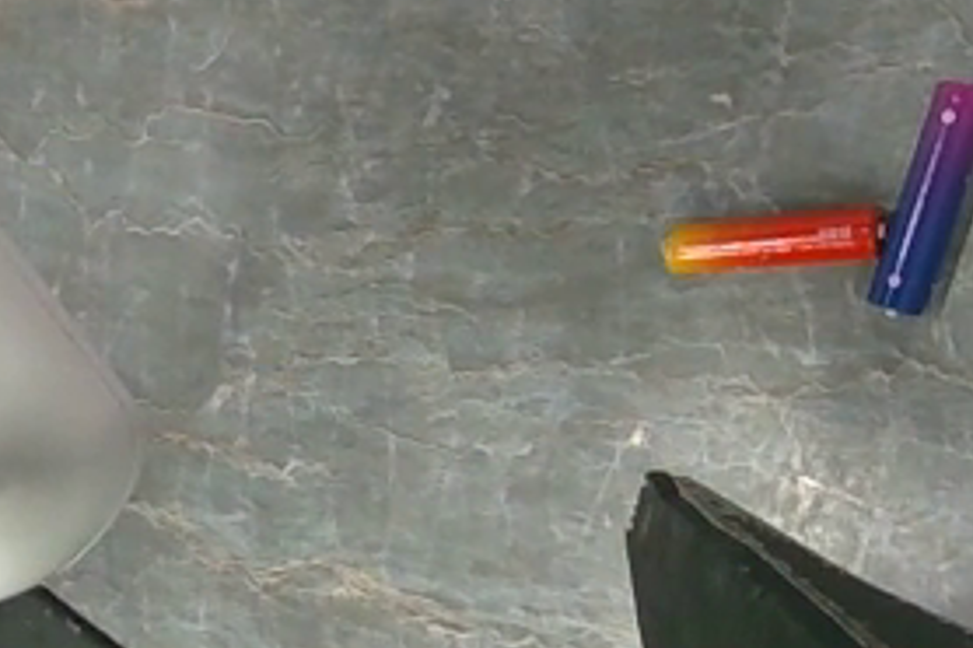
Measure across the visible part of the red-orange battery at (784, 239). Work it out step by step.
Actual size ≈ 4.2 cm
Edge pixels: (663, 250), (879, 232)
Size in pixels = √((879 − 663)² + (250 − 232)²) = 217 px
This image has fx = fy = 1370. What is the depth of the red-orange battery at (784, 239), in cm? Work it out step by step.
Depth = focal length × actual size / size in pixels = 1370 × 4.2 / 217 = 26.5 cm
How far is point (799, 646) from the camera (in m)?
0.102
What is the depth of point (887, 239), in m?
0.255
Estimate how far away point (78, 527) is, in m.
0.163
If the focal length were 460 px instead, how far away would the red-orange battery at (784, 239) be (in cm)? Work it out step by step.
Depth = focal length × actual size / size in pixels = 460 × 4.2 / 217 = 8.9 cm
